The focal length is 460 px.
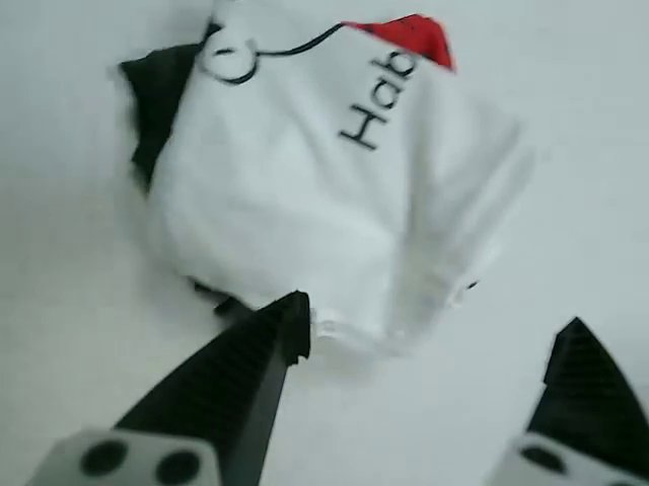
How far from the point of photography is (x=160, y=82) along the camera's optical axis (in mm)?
228

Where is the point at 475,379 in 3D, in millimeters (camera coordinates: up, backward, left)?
(-87, -292, -90)

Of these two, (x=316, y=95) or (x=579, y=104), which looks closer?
(x=316, y=95)

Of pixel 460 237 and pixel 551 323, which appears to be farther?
pixel 551 323

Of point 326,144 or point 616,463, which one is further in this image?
point 326,144

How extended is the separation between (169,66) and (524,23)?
0.211 metres

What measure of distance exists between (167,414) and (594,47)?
1.044 ft

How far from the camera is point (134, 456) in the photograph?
0.072 metres

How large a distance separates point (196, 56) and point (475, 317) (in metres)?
0.217

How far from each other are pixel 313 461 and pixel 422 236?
0.529ft

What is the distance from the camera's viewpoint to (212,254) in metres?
0.204

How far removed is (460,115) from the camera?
212 millimetres

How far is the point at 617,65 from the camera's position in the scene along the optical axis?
0.943ft

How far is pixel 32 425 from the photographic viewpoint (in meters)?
0.268

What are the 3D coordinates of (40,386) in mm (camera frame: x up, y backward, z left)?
(-84, -267, 172)

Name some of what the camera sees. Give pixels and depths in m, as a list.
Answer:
- black shirt (156, 86): 0.230 m
- white shirt (325, 201): 0.209 m

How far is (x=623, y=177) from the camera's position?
0.295 metres

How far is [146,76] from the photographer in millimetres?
230
